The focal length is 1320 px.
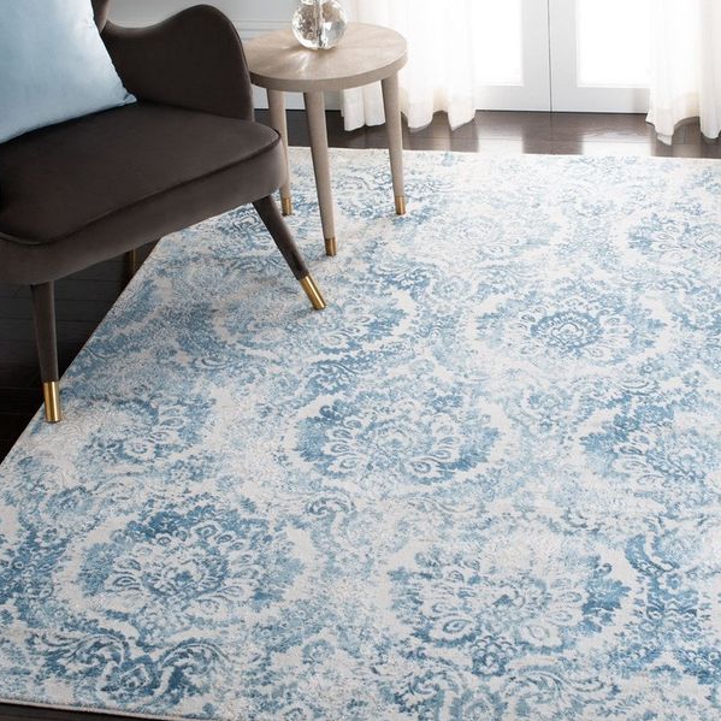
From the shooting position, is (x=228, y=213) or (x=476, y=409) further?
(x=228, y=213)

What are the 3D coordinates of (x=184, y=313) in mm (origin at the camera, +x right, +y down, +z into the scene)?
(-445, -119, 3344)

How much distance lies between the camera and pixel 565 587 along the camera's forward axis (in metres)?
2.40

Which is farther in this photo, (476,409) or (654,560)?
(476,409)

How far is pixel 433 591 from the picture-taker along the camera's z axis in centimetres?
242

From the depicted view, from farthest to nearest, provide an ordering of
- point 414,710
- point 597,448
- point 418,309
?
point 418,309 → point 597,448 → point 414,710

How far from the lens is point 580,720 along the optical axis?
2.14 metres

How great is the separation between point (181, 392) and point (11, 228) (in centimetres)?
53

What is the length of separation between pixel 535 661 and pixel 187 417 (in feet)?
3.46

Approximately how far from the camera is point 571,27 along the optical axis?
4035mm

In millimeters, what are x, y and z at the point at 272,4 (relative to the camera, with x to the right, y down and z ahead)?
(-285, -1153, 4254)

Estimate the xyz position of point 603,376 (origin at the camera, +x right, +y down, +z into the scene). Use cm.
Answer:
(54, 3, 294)

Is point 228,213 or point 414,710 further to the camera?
point 228,213

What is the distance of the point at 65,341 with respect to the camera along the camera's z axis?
330cm

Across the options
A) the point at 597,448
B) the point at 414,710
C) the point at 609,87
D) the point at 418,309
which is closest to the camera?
the point at 414,710

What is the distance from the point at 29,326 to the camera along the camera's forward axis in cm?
338

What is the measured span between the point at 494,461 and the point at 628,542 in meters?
0.36

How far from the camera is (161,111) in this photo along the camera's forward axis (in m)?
3.28

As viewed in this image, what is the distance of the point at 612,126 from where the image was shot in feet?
13.4

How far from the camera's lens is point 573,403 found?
9.42 feet

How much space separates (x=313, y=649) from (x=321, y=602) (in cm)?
12

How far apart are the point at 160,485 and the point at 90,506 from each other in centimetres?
15

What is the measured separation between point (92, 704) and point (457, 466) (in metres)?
0.88
